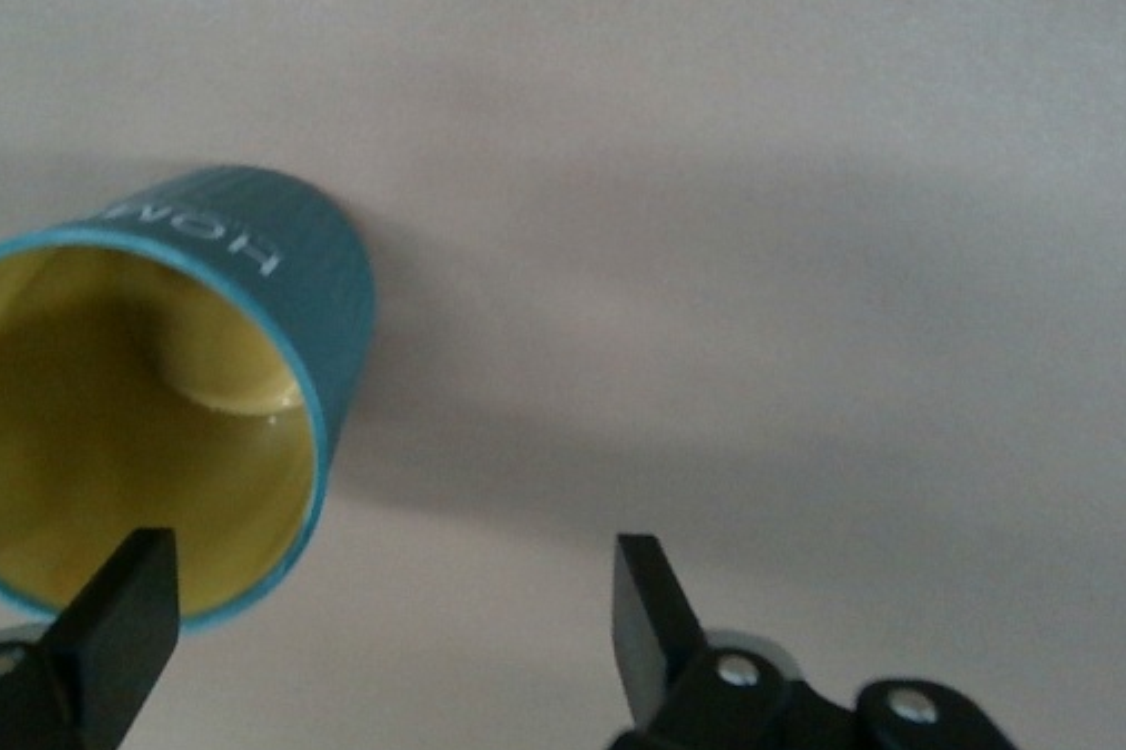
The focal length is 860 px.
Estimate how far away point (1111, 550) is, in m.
0.256
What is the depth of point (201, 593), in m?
0.178
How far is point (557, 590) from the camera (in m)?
0.266
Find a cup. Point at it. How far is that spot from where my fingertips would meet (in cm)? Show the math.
Where the fingertips would meet: pixel (402, 561), depth ≈ 16.4 cm
Cup: pixel (145, 361), depth ≈ 25.3 cm
Ahead = object depth - fingertip depth = 25.3 - 16.4 = 8.9 cm
Right of the fingertips ≈ -8.2 cm
Down from the fingertips ≈ -2.6 cm
Distance = sqrt(ahead^2 + right^2 + down^2) = sqrt(8.9^2 + (-8.2)^2 + (-2.6)^2) = 12.4 cm
